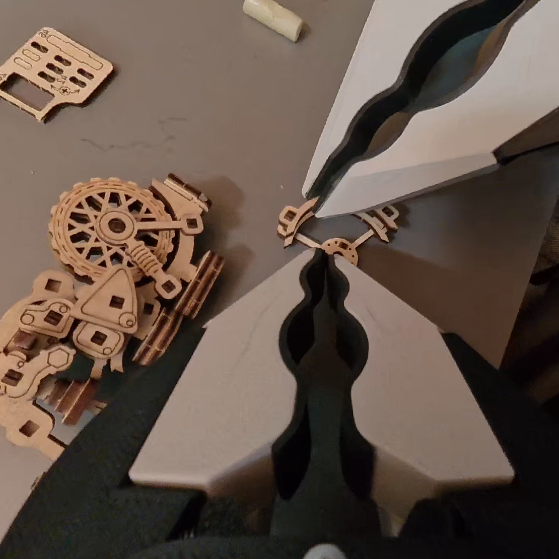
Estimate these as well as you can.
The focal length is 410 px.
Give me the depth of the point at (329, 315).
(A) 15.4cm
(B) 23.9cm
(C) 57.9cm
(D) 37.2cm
A
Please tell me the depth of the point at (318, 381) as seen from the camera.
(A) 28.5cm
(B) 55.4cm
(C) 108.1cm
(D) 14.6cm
D
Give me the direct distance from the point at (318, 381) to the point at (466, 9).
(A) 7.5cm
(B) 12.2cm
B
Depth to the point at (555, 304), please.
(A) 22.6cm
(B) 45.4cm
A
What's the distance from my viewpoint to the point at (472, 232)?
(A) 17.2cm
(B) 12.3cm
A
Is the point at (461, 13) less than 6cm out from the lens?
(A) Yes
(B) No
B
